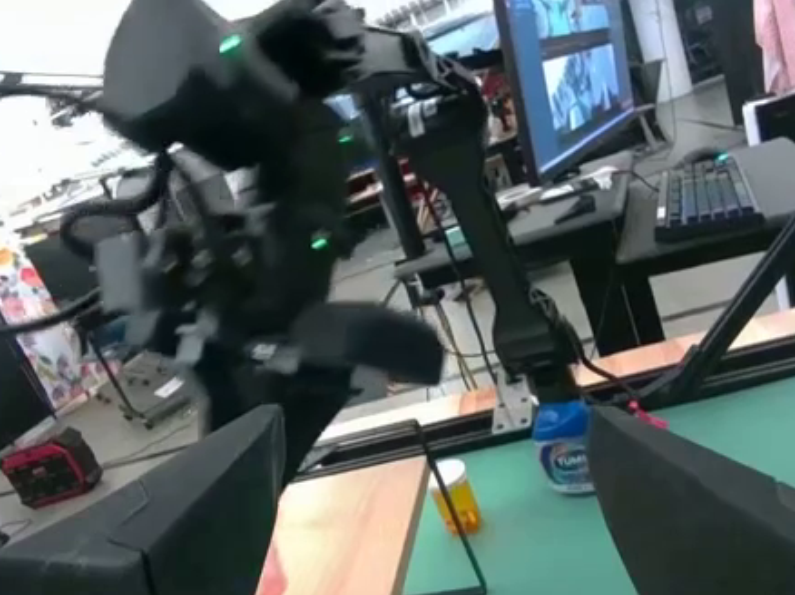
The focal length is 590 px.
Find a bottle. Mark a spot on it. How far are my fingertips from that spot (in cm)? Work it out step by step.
Where the fingertips would meet: pixel (439, 430), depth: about 11.0 cm
Bottle: pixel (563, 419), depth: about 58.1 cm
Ahead = object depth - fingertip depth = 58.1 - 11.0 = 47.1 cm
Right of the fingertips: about 16.7 cm
Down from the fingertips: about 7.2 cm
Straight-line distance = sqrt(ahead^2 + right^2 + down^2) = sqrt(47.1^2 + 16.7^2 + 7.2^2) = 50.5 cm
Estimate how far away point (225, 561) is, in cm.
7.7
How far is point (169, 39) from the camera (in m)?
0.22
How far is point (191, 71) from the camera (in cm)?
22.3
